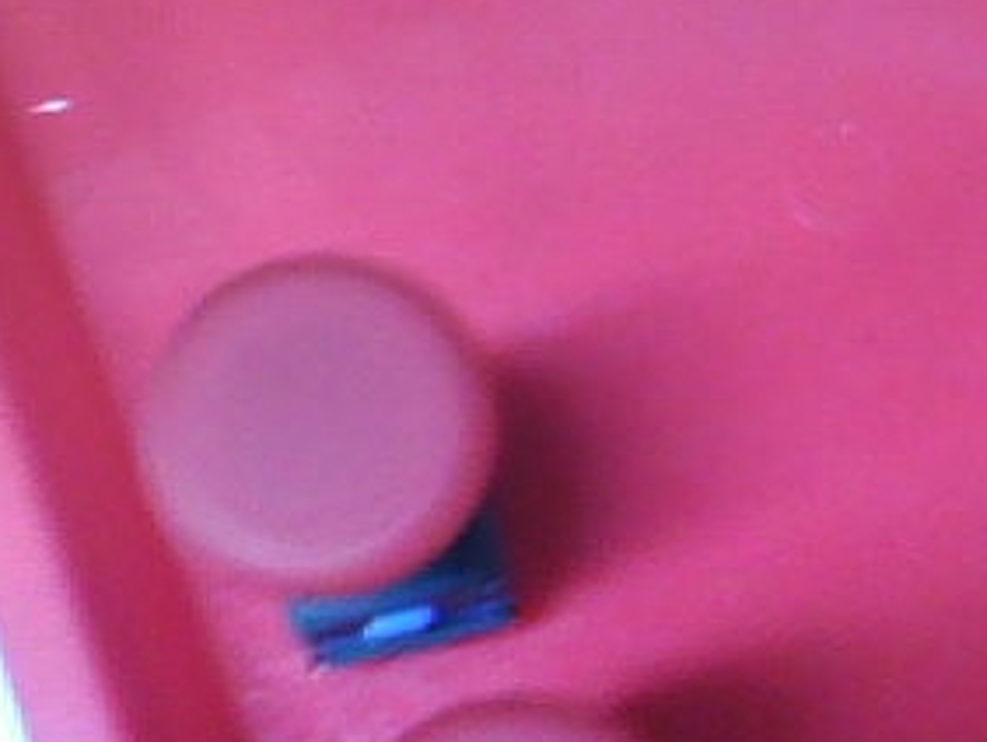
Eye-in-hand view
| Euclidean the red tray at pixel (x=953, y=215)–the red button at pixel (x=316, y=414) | 120mm |
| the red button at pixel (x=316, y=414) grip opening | 37mm |
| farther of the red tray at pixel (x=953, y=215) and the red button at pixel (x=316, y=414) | The red tray |
